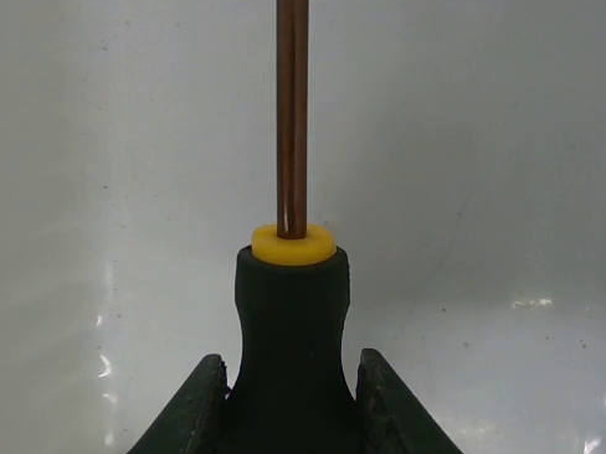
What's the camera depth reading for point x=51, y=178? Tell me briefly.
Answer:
14.3 cm.
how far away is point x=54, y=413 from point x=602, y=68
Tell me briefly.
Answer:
17.4 cm or so.
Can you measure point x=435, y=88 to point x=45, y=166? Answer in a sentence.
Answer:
It comes to 11.3 cm.
